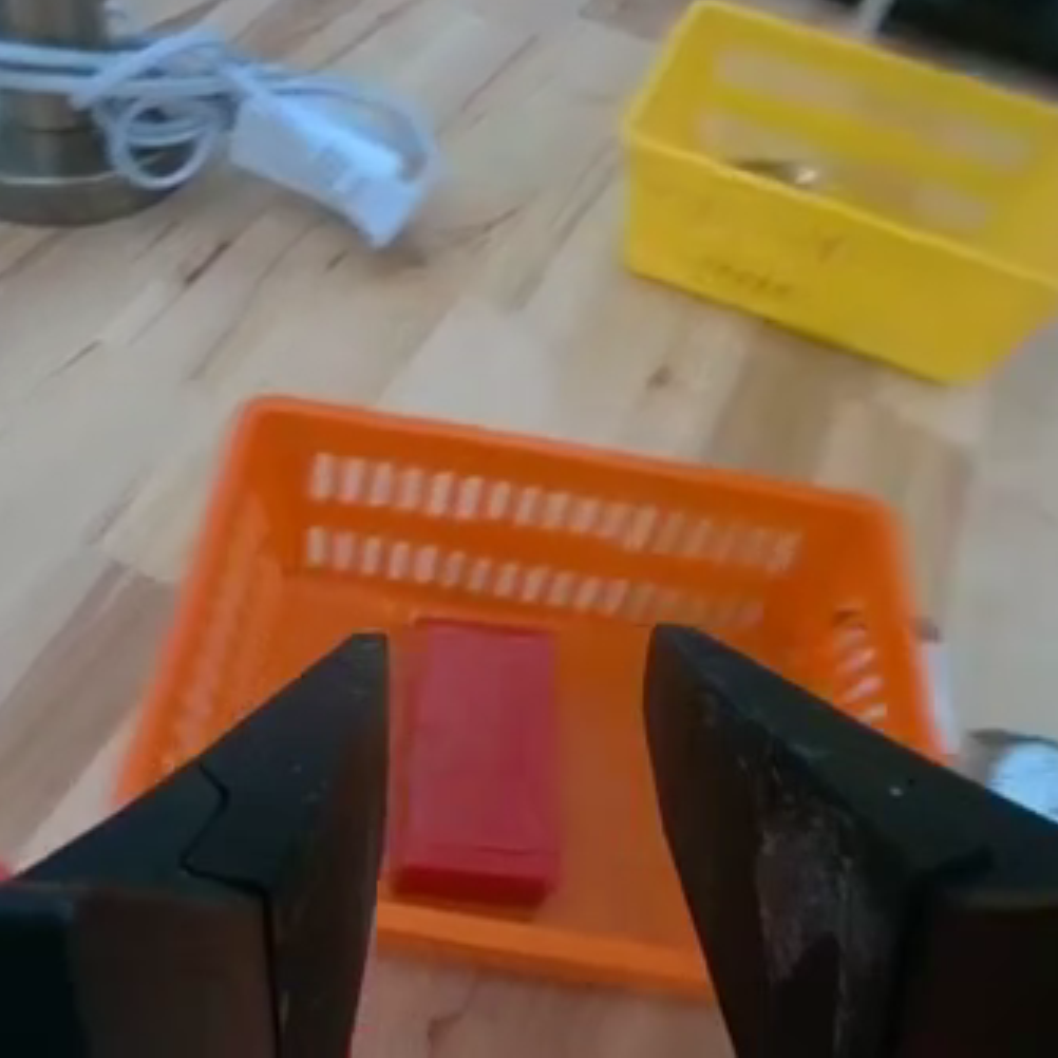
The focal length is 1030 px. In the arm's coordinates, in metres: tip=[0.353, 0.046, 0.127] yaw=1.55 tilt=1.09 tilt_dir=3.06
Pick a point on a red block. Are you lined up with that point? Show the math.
Red block: pixel (467, 749)
Spot straight below the gripper: (409, 1033)
Error right in the picture ≈ 0.011 m
Error up in the picture ≈ 0.054 m
Picture right, in the arm's axes = (cos(yaw), sin(yaw)) = (cos(1.55), sin(1.55)) = (0.021, 1.000)
Picture up, in the arm's axes = (-sin(yaw), cos(yaw)) = (-1.000, 0.021)
Move = error right · picture right + error up · picture up = 0.011 · (0.021, 1.000) + 0.054 · (-1.000, 0.021) = (-0.054, 0.012) m
New position = tip + move = (0.353, 0.046) + (-0.054, 0.012) = (0.299, 0.058) m
Length of the move = √((-0.054)² + 0.012²) = 0.055 m
Lined up (within 0.02 m)? 0.055 ≥ 0.02, so no
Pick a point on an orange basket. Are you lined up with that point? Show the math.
Orange basket: pixel (524, 536)
Spot straight below the gripper: (409, 1033)
Error right in the picture ≈ 0.024 m
Error up in the picture ≈ 0.106 m
Picture right, in the arm's axes = (cos(yaw), sin(yaw)) = (cos(1.55), sin(1.55)) = (0.021, 1.000)
Picture up, in the arm's axes = (-sin(yaw), cos(yaw)) = (-1.000, 0.021)
Move = error right · picture right + error up · picture up = 0.024 · (0.021, 1.000) + 0.106 · (-1.000, 0.021) = (-0.105, 0.026) m
New position = tip + move = (0.353, 0.046) + (-0.105, 0.026) = (0.248, 0.072) m
Length of the move = √((-0.105)² + 0.026²) = 0.108 m
Lined up (within 0.02 m)? 0.108 ≥ 0.02, so no
